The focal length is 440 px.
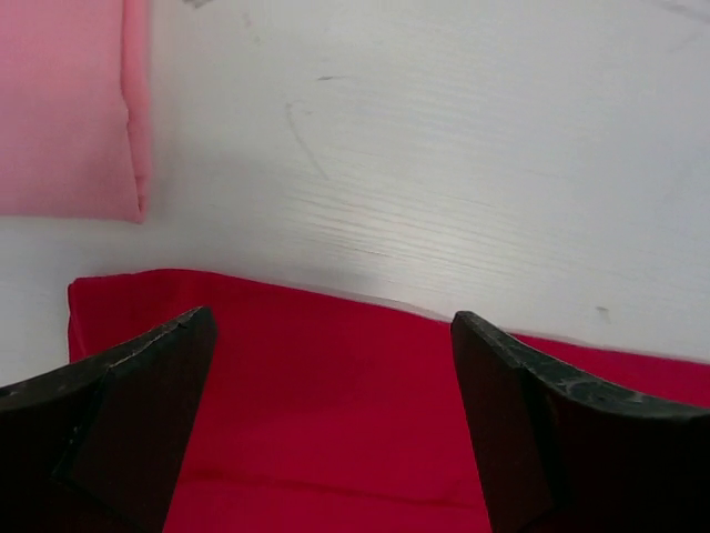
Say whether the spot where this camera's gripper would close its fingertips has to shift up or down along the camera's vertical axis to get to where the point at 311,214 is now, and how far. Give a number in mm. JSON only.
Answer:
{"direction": "up", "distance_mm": 43}

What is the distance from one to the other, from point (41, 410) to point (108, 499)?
30 mm

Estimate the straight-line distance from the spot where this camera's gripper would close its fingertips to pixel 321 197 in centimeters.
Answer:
7.5

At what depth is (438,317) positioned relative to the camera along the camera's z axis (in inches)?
8.67

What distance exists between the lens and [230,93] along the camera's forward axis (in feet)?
0.631

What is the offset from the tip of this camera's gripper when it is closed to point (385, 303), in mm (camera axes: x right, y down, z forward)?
(24, -1, 66)

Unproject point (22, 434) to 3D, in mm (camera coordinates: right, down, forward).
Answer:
(-48, 24, 64)

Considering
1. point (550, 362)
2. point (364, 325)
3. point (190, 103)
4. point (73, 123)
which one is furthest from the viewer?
point (364, 325)

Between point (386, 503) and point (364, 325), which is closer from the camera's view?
point (364, 325)

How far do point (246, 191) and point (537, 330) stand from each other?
16.4 centimetres

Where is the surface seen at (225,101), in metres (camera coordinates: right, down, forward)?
(-0.054, -0.075, 0.193)

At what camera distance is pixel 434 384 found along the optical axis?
0.732 ft

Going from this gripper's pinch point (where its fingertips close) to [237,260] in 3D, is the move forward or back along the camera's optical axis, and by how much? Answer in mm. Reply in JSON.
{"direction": "forward", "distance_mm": 52}

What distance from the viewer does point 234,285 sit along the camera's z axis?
20.2 centimetres

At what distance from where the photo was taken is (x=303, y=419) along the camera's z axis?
0.216 metres

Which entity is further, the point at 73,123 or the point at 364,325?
the point at 364,325

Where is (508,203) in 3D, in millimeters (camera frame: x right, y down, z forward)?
(82, -34, 219)

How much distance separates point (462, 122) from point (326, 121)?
0.066m

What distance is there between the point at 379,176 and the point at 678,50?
17.1 cm

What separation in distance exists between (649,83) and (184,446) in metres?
0.270

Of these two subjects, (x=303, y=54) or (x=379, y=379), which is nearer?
(x=303, y=54)

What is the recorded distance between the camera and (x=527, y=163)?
218mm

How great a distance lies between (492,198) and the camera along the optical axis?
0.712 ft

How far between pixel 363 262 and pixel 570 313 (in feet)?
0.383

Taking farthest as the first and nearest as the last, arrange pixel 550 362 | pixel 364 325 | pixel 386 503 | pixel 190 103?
pixel 386 503 → pixel 364 325 → pixel 190 103 → pixel 550 362

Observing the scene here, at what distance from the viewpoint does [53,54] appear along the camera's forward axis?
0.154 meters

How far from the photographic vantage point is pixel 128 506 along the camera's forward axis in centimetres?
9.4
